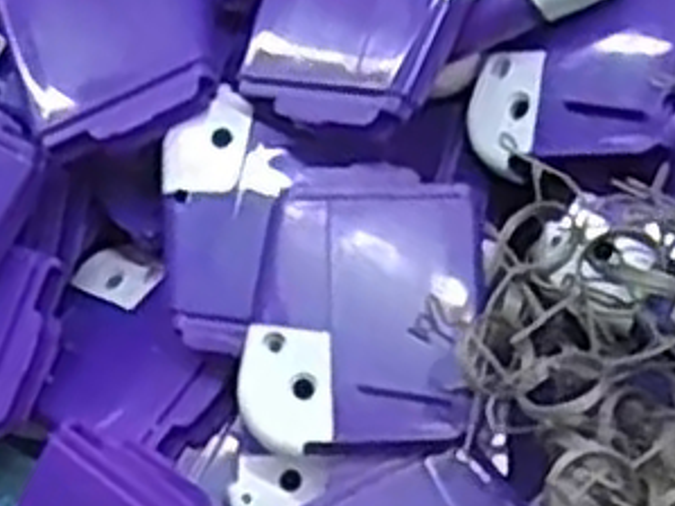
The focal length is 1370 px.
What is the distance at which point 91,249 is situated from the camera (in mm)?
358

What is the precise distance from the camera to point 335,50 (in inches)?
11.91

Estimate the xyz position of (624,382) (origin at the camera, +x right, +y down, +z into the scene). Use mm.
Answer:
(57, 26, 268)

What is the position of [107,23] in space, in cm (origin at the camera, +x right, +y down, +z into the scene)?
(-5.4, -5.3, 32.7)

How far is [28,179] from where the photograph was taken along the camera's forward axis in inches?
12.60

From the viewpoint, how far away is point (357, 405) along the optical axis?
29.2cm

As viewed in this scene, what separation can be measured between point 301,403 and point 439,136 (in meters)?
0.071

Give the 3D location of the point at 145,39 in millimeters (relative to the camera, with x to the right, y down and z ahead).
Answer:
(-44, -49, 323)

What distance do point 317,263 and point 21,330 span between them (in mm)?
76

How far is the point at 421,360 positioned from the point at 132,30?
10.4 centimetres

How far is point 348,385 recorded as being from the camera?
0.959 feet

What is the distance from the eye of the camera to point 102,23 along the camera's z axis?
12.88 inches

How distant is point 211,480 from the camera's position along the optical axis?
320 mm

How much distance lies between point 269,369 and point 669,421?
0.085 metres

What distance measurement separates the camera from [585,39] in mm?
300

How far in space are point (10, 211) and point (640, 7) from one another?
149mm

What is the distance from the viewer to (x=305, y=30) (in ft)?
1.011

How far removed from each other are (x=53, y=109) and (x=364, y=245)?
0.264ft
